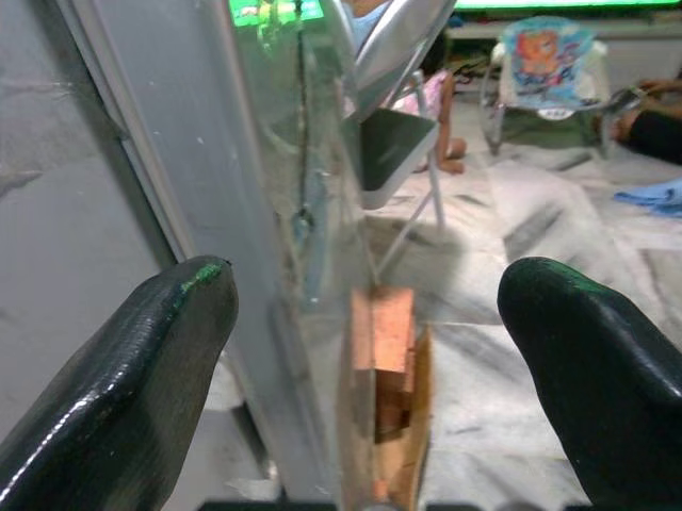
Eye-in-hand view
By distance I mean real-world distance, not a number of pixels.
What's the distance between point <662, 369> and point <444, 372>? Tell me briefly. ~94 centimetres
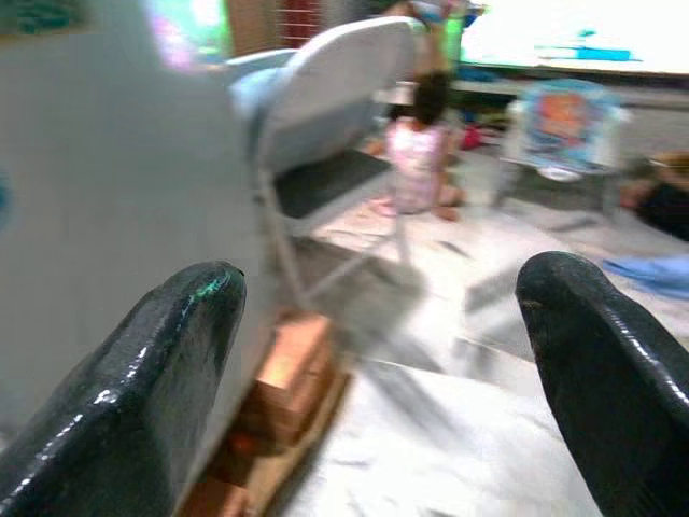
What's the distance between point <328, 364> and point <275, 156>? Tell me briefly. ~46 centimetres
